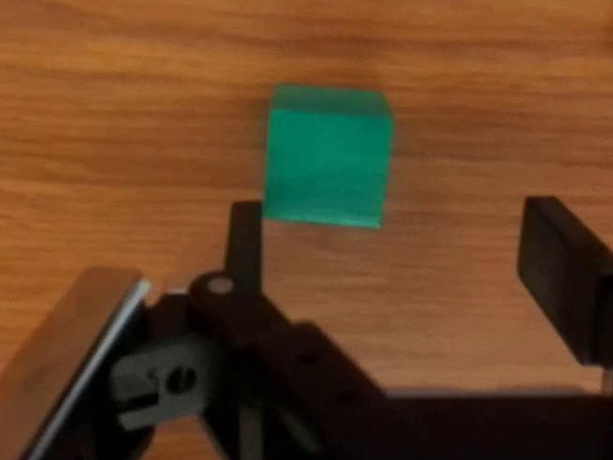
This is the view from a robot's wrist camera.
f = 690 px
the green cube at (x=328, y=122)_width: 3 cm.
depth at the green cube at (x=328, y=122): 17 cm.
